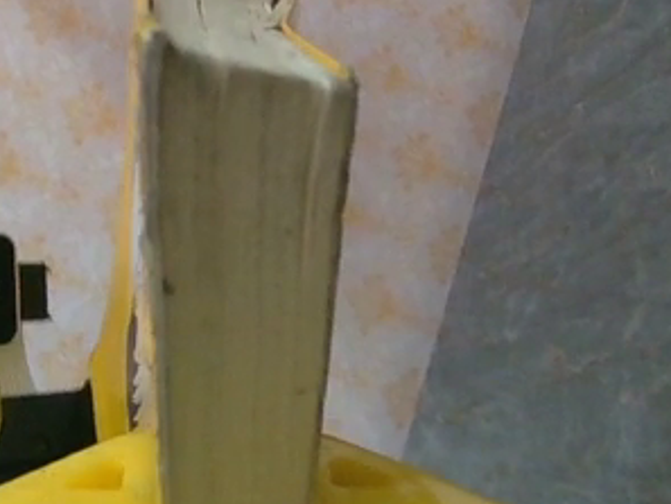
- How far away does the spot at x=597, y=114 sit from the point where this was shot in cm? Roughly is fine. Number only.
= 67
- How far away does the spot at x=518, y=337 sit from the point where this was shot in cm? Roughly is fine. Number only.
= 67
- How far away does the spot at x=486, y=294 sit from the point where this was shot in cm? Roughly is fine. Number only.
= 73
- How far away does the spot at x=299, y=288 sit from the point where this was shot in cm? Roughly is fine. Number only.
= 6
- How far away does the spot at x=602, y=53 sit from the point where this was shot in cm? Roughly is fine. Number only.
= 69
- How far away does the spot at x=443, y=84 sit from the point where this was shot in cm? Roughly is fine. Number only.
= 88
- Distance from camera to the spot at x=10, y=3: does it exceed 100 centimeters?
= No
- Calculate the distance from the spot at x=10, y=3 to the spot at x=518, y=337. In cm, please. Roughly is fine. Number only.
= 50
